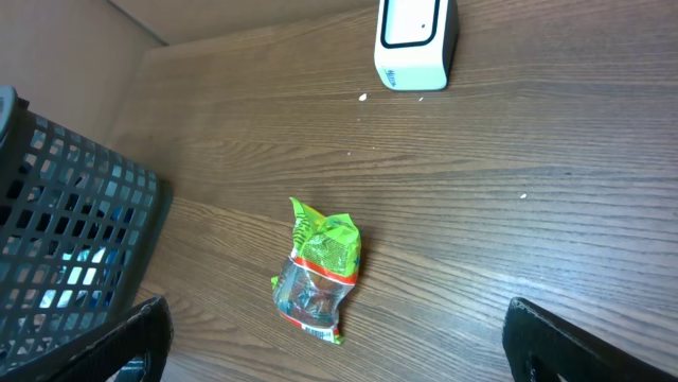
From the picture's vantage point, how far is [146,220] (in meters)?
0.636

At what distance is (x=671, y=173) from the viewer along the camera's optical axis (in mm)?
305

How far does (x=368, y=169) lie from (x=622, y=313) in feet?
0.981

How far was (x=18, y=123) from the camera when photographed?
457 mm

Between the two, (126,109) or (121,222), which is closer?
(121,222)

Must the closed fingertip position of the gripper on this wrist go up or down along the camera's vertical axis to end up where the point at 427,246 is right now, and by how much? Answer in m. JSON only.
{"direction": "down", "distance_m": 0.031}

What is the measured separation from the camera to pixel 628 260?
0.988 ft

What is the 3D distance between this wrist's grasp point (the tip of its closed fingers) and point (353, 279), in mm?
317

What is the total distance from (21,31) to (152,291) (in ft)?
2.169

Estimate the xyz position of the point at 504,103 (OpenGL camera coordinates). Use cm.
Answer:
(19.8, 10.0, -40.0)

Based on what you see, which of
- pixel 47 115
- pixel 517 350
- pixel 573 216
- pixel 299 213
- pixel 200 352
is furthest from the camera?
pixel 47 115

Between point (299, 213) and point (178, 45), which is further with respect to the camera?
point (178, 45)

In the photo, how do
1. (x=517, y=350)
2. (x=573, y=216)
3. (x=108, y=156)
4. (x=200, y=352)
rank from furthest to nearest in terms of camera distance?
(x=108, y=156) → (x=200, y=352) → (x=573, y=216) → (x=517, y=350)

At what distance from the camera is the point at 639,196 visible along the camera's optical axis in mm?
311

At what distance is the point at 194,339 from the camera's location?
0.531 metres

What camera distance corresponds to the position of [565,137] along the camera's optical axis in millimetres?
357

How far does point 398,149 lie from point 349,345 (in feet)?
0.823

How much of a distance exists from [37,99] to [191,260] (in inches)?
23.46

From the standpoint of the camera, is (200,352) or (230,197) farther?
(230,197)

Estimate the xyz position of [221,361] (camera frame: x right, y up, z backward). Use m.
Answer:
(-0.164, -0.248, -0.492)

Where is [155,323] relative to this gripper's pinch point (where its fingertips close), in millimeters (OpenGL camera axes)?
(-46, 1, 8)

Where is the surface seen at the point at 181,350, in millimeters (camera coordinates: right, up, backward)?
(-243, -254, -537)

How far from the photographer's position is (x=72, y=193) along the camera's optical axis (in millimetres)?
526

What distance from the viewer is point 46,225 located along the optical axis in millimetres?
501

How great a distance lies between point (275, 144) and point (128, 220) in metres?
0.301

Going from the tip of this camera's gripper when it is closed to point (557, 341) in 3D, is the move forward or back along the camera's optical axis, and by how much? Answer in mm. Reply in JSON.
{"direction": "back", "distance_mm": 23}

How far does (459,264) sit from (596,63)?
0.856ft
